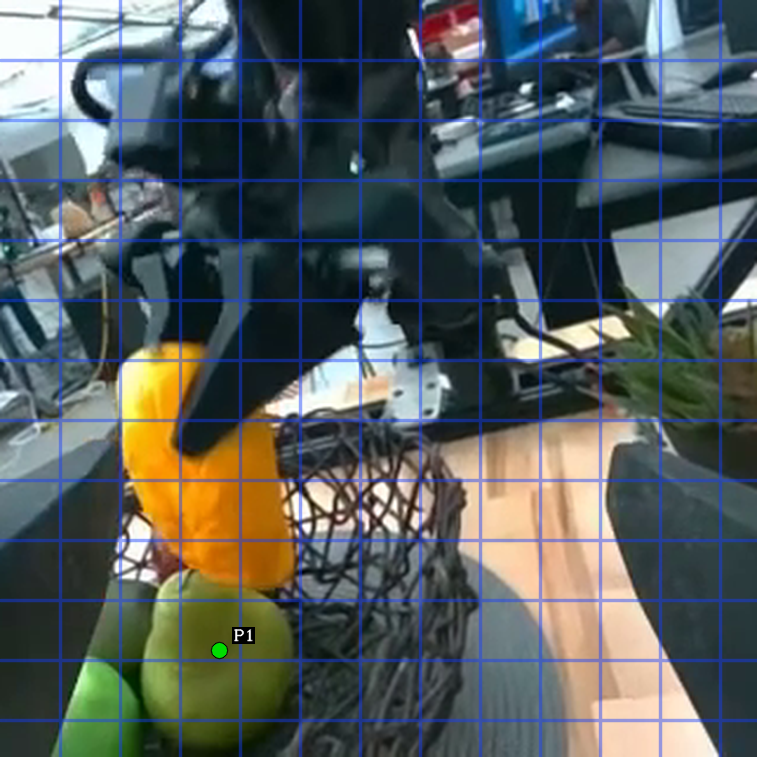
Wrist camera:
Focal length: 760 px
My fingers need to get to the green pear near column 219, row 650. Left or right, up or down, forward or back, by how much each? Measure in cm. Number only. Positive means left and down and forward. (5, 20, 19)
